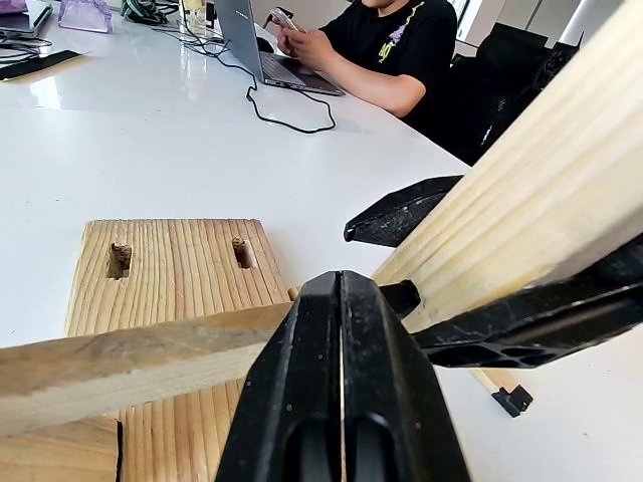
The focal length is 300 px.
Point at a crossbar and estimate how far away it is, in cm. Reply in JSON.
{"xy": [101, 372], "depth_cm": 9.8}
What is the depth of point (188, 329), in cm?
11.5
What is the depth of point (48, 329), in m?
0.18
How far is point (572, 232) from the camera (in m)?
0.08
